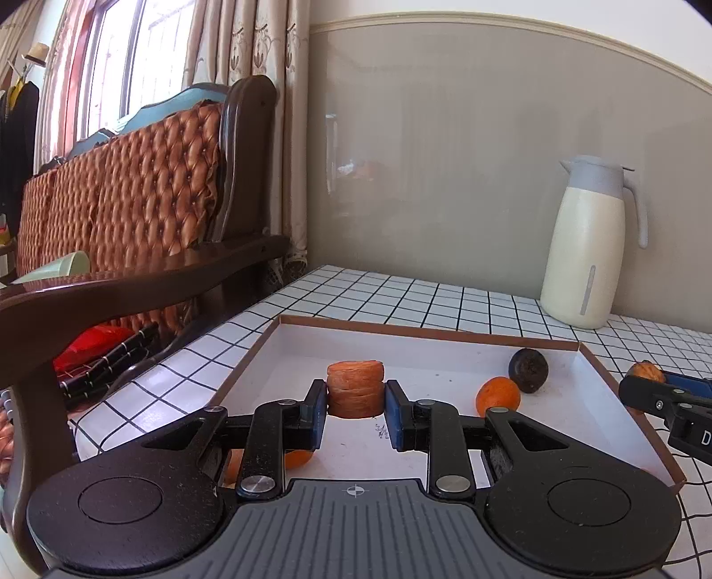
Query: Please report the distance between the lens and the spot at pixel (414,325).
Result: That's 44.3 centimetres.
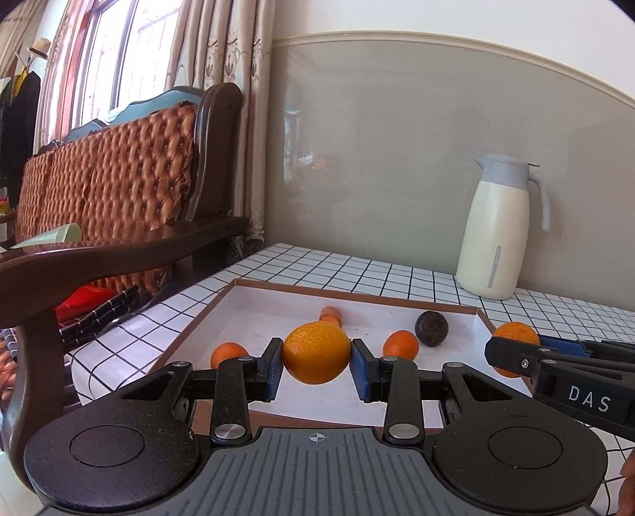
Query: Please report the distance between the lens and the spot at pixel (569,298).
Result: That's 51.6 centimetres.
